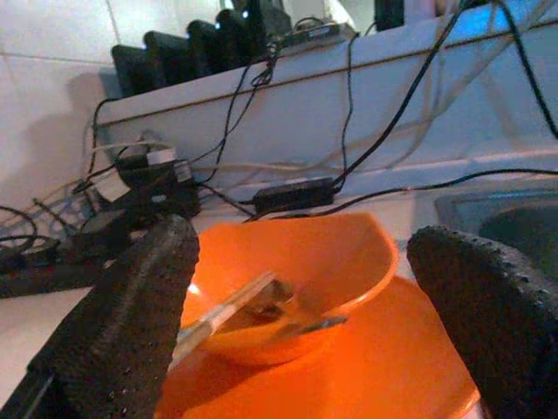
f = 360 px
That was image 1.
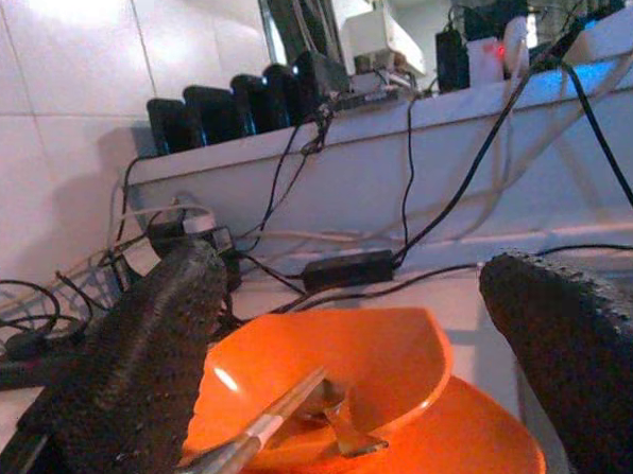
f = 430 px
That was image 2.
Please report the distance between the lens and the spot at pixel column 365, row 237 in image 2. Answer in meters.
0.620
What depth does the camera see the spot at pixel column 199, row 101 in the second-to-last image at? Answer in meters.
0.614
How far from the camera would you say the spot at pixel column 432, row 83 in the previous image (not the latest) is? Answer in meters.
0.475
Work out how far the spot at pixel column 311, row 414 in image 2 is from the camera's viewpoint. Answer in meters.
0.297
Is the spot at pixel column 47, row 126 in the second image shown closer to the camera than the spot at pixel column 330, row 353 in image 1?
No.
